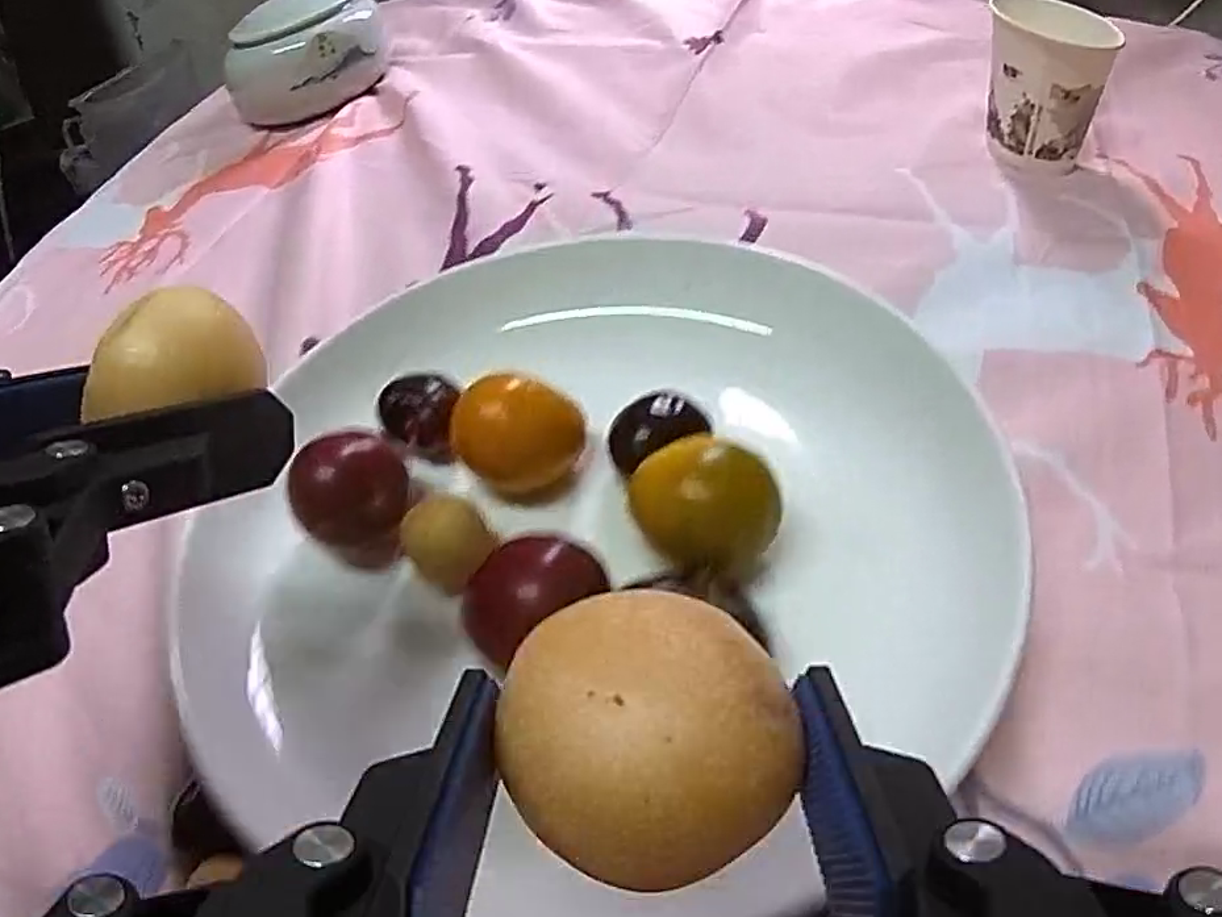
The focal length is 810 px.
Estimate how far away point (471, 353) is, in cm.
30.1
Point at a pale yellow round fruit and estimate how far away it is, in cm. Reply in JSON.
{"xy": [170, 347], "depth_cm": 12.7}
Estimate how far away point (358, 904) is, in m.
0.071
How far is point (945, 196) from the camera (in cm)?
35.7
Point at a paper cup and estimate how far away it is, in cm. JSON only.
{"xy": [1054, 57], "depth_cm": 31.2}
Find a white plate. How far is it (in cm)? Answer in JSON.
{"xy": [316, 669], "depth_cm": 22.8}
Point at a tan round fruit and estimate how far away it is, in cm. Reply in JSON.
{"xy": [645, 721], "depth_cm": 10.0}
